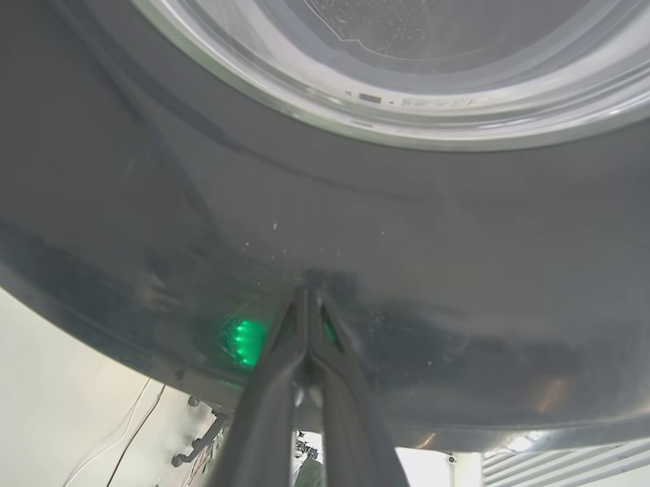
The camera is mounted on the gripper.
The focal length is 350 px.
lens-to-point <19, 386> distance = 57.1 cm
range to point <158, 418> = 118.9 cm
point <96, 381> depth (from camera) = 82.9 cm
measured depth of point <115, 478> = 97.0 cm
